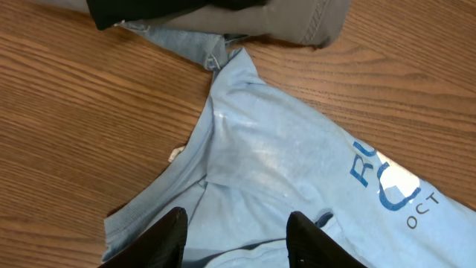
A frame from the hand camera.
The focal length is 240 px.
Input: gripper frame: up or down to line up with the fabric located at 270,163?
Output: To aim directly at the fabric located at 270,163, the end effector must shift, in its own frame, down.
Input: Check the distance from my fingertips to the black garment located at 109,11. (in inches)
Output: The distance from the fingertips to the black garment located at 109,11 is 6.3 inches.
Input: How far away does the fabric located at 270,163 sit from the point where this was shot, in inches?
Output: The fabric located at 270,163 sits 9.4 inches from the camera.
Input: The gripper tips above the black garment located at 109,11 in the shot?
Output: No.
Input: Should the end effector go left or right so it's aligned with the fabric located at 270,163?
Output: The side of the gripper that the fabric located at 270,163 is on is the right.
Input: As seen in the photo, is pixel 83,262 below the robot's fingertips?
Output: Yes.
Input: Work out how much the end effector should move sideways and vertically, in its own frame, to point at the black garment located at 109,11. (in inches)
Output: To center the black garment located at 109,11 on the tool axis, the gripper moves 3.4 inches left and 3.0 inches up.
